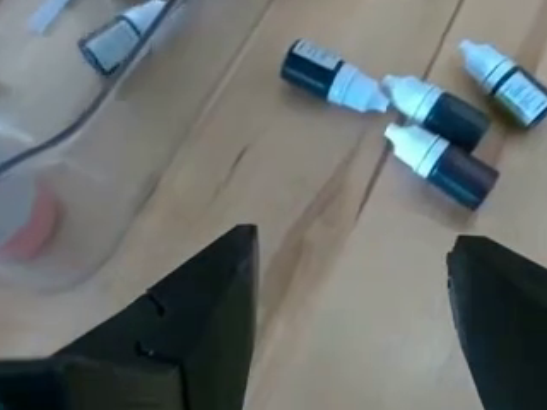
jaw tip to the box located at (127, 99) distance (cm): 16.9
